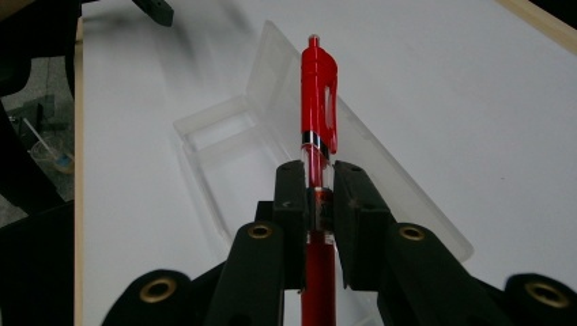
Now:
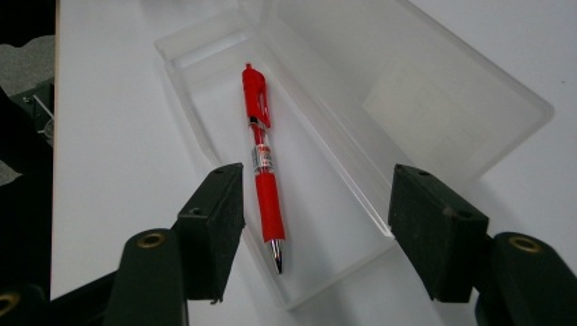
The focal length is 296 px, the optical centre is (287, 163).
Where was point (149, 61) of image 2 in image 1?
[166, 136]
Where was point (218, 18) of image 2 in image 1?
[227, 100]
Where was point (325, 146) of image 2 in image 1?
hidden
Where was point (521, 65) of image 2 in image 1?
[468, 163]
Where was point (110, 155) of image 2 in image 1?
[134, 223]
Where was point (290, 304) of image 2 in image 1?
out of view
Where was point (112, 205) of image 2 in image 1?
[136, 270]
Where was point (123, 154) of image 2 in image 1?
[145, 223]
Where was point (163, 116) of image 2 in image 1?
[180, 189]
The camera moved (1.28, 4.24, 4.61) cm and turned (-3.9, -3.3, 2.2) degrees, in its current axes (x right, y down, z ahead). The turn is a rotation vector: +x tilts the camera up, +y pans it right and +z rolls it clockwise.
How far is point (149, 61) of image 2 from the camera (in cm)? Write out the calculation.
Same point in image 1: (166, 136)
Lens distortion: small
Corrected for the turn = (166, 136) rotated by (3.9, 3.3, -2.2) degrees = (183, 121)
Parallax in y = 121 - 61 = 60 px
Pixels from centre = 121 - 163 = -42 px
Depth = (focal length * move down - pixels from centre * move ahead) / parallax = (296 * 4.24 - (-42) * 4.61) / 60 = (1255.04 - (-193.62)) / 60 = 1448.66 / 60 = 24.1 cm
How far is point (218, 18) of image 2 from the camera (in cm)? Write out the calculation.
Same point in image 1: (227, 100)
Lens distortion: small
Corrected for the turn = (227, 100) rotated by (3.9, 3.3, -2.2) degrees = (241, 81)
Parallax in y = 81 - 18 = 63 px
Pixels from centre = 81 - 163 = -82 px
Depth = (focal length * move down - pixels from centre * move ahead) / parallax = (296 * 4.24 - (-82) * 4.61) / 63 = (1255.04 - (-378.02)) / 63 = 1633.06 / 63 = 25.9 cm
